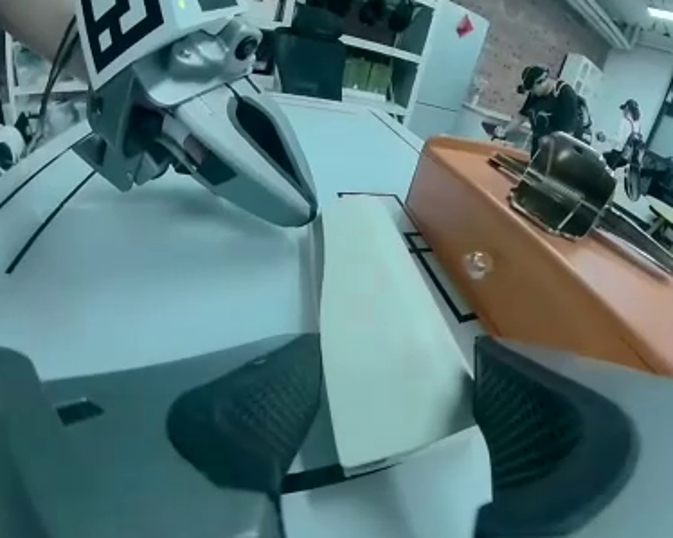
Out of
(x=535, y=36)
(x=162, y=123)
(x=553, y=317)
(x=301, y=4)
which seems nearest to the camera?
(x=553, y=317)

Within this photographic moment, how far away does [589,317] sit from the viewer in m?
0.09

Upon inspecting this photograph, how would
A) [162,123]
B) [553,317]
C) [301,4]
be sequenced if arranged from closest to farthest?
[553,317], [162,123], [301,4]

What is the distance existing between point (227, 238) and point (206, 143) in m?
0.08

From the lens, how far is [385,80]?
1.82 meters

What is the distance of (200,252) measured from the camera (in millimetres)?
188

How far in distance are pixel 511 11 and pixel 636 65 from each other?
8.211 feet

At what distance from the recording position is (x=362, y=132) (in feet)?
1.50

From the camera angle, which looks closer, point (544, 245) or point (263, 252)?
point (544, 245)

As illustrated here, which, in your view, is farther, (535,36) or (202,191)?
(535,36)

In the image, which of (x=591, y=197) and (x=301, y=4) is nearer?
(x=591, y=197)

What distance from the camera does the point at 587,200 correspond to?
0.378 ft

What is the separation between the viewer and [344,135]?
1.393ft

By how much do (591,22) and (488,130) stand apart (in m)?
2.77

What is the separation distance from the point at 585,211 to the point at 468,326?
104mm

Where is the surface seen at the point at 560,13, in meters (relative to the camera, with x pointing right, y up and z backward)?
(2.694, 3.128, -1.669)

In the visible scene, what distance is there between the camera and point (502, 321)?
0.481ft

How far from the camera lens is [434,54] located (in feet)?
5.08

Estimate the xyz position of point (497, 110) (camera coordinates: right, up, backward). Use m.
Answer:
(1.937, 1.908, -2.554)

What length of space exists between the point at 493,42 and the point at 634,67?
8.875 ft

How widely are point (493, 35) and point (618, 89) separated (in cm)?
260.1

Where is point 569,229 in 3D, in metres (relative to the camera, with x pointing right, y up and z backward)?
(0.135, 0.017, -0.122)

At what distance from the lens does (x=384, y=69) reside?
1754mm
